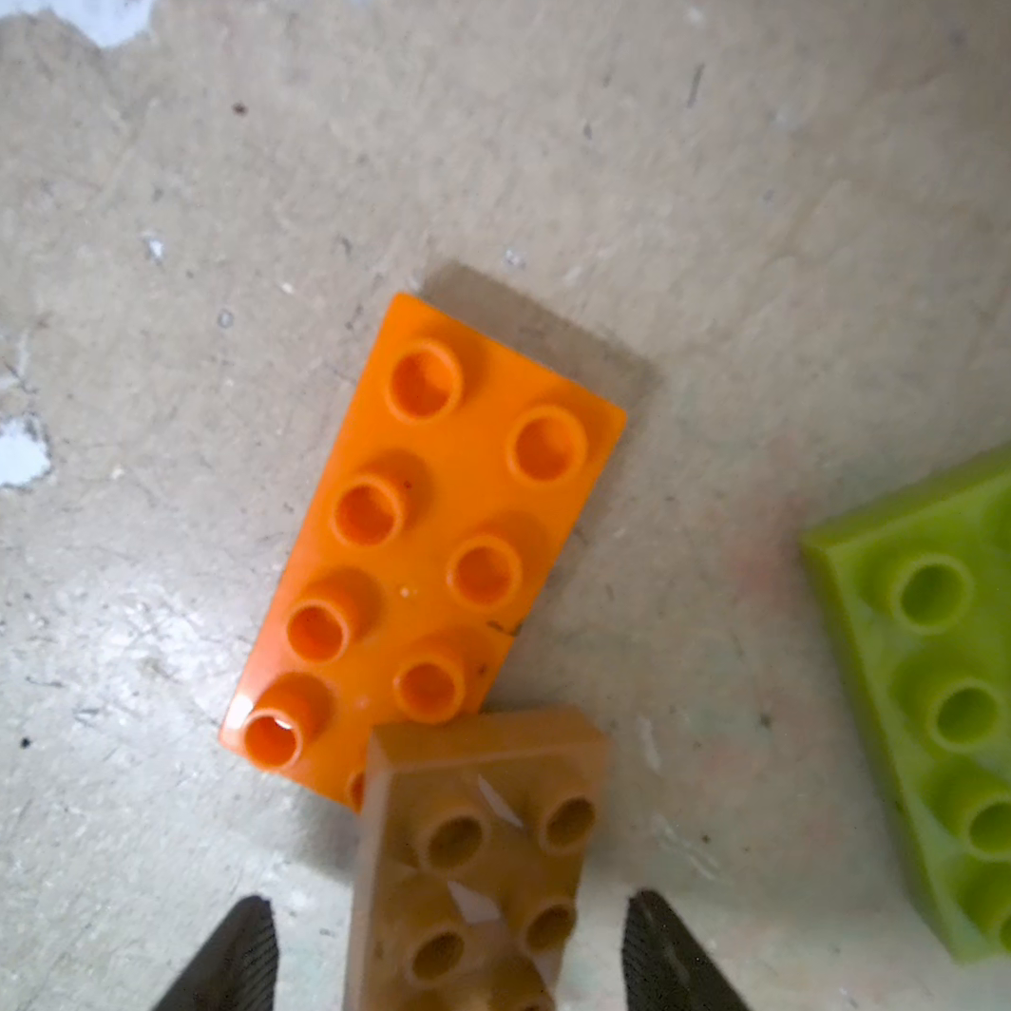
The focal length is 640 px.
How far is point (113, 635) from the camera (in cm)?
10.0
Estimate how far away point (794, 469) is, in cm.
8.7
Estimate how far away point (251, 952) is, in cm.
8.5
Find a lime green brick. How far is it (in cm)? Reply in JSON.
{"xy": [970, 579], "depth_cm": 7.6}
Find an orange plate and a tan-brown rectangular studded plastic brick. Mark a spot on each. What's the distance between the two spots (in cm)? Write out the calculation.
Orange plate: at (476, 444), depth: about 7.8 cm
Tan-brown rectangular studded plastic brick: at (482, 789), depth: about 8.2 cm
Offset in the image plane: about 4.0 cm
Depth offset = 8.2 - 7.8 = 0.4 cm
Distance = sqrt(offset in the image plane^2 + depth offset^2) = sqrt(4.0^2 + 0.4^2) = 4.0 cm
